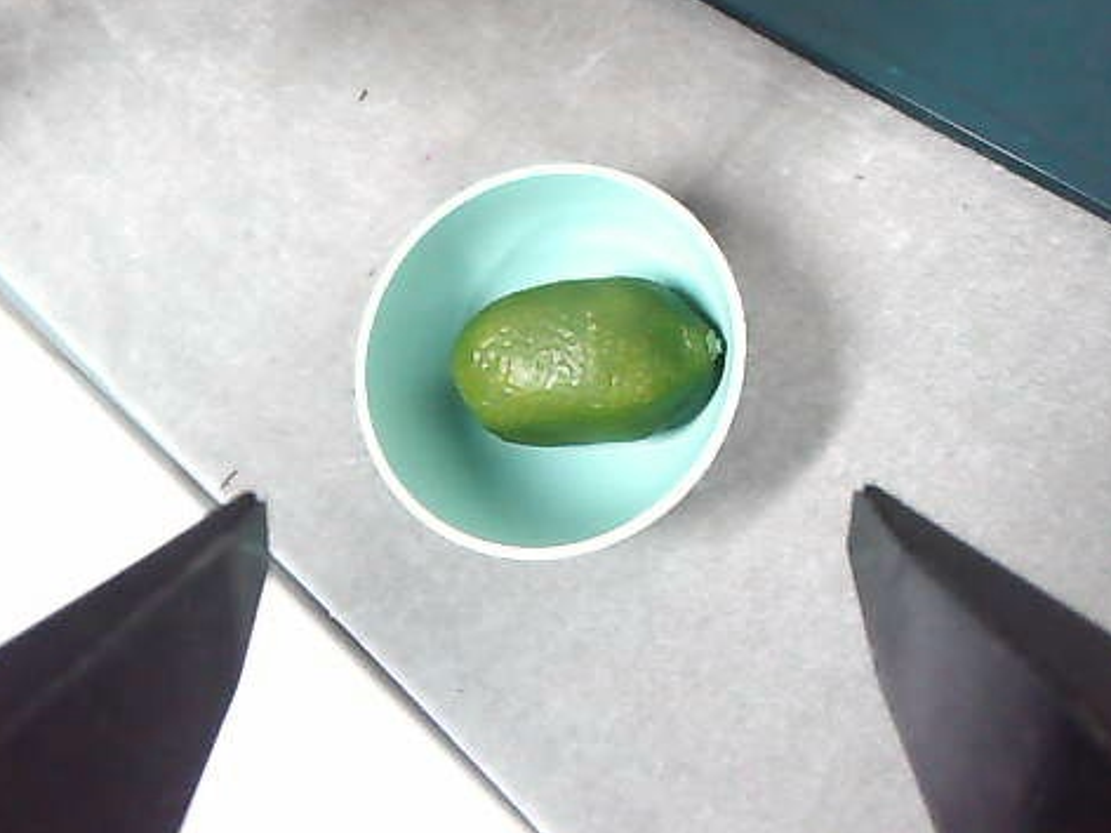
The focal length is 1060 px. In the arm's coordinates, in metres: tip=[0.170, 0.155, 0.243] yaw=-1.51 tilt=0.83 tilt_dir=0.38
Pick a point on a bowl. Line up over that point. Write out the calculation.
Bowl: at (434, 297)
Going straight down, the gripper lands at: (800, 650)
Offset right in the picture ≈ -0.106 m
Offset up in the picture ≈ 0.110 m
Picture right, in the arm's axes = (cos(yaw), sin(yaw)) = (cos(-1.51), sin(-1.51)) = (0.061, -0.998)
Picture up, in the arm's axes = (-sin(yaw), cos(yaw)) = (0.998, 0.061)
Move = offset right × picture right + offset up × picture up = -0.106 × (0.061, -0.998) + 0.110 × (0.998, 0.061) = (0.103, 0.112) m
Goal = tip + move = (0.170, 0.155) + (0.103, 0.112) = (0.273, 0.267) m
Distance to move = √(0.103² + 0.112²) = 0.152 m
Already lined up (within 0.02 m)? 0.152 ≥ 0.02, so no
